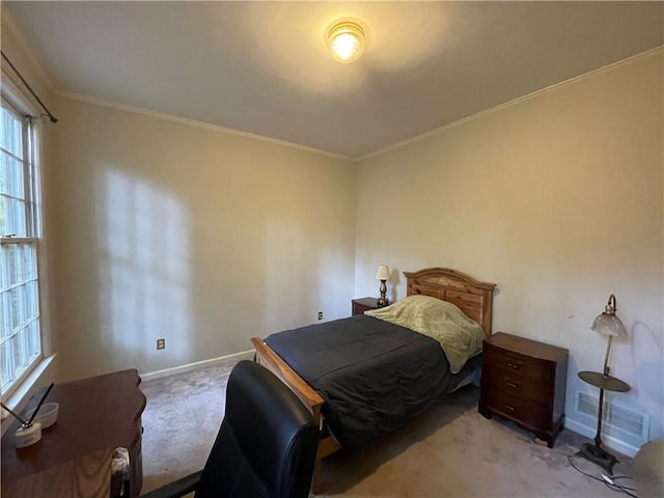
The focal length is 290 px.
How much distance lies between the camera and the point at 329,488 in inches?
69.1

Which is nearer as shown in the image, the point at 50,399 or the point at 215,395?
the point at 50,399

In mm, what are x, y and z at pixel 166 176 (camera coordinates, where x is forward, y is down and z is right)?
(2998, -752, -1726)

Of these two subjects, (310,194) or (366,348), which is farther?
(310,194)

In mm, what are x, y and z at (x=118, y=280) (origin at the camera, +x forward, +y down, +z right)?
(2814, 310, -2087)

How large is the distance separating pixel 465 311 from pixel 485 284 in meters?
0.36

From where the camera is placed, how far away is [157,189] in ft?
9.71

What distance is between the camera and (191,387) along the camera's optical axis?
2863 mm

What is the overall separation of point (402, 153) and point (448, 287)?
184cm

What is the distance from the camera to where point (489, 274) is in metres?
2.87

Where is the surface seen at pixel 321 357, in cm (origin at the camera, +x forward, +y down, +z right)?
(212, 80, -8)

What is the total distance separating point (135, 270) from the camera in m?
2.89

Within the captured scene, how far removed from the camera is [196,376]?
3094 millimetres

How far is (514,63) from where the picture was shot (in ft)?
6.78

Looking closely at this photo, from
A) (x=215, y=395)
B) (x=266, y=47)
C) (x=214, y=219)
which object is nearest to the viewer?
(x=266, y=47)

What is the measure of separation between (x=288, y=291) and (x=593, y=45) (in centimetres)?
360

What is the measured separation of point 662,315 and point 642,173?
0.97 m

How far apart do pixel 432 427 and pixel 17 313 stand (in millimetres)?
3089

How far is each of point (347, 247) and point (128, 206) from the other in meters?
2.81

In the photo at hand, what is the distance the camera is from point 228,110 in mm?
2838

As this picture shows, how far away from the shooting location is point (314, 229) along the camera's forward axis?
411cm

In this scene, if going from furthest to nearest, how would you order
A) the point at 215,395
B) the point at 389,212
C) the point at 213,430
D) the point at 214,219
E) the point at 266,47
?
the point at 389,212, the point at 214,219, the point at 215,395, the point at 213,430, the point at 266,47
